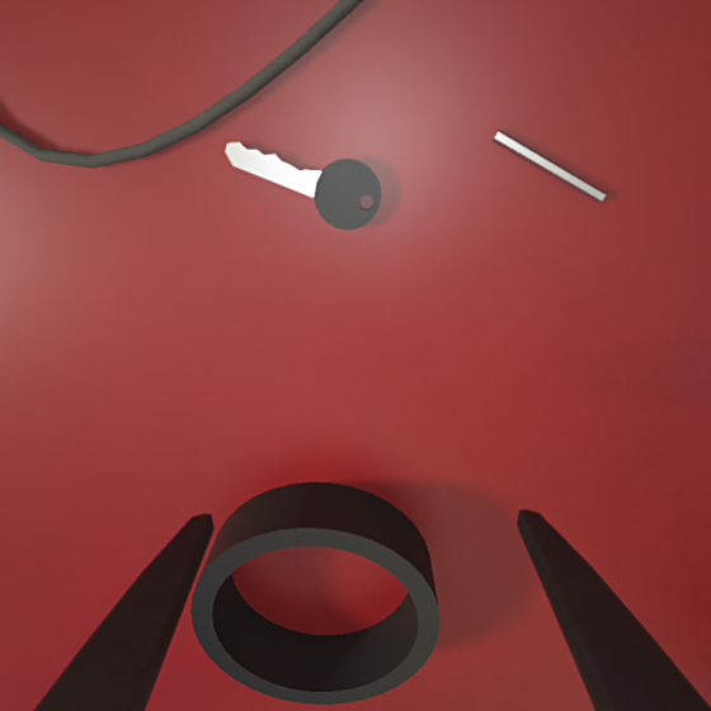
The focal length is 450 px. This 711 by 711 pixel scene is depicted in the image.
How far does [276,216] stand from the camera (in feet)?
0.442

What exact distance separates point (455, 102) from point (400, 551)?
0.460ft

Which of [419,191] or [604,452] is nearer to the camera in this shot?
[419,191]

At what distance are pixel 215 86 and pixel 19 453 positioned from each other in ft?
0.489

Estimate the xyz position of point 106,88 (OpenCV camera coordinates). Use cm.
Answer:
(-6.8, -7.3, 12.3)

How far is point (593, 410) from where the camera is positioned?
156 mm

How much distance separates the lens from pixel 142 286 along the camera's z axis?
5.67 inches

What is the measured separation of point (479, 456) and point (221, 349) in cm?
9.9

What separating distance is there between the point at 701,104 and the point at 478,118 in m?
0.060

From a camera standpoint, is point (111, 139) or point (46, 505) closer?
point (111, 139)

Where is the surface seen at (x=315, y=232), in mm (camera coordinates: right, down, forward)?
(-12, -37, 136)

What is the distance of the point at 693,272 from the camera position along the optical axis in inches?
5.43

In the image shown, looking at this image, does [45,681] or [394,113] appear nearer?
[394,113]

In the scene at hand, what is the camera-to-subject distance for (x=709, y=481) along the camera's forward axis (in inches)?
6.55

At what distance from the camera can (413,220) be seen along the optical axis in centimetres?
13.4

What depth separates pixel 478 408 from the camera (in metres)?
0.157

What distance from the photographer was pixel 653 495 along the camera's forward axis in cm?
16.9
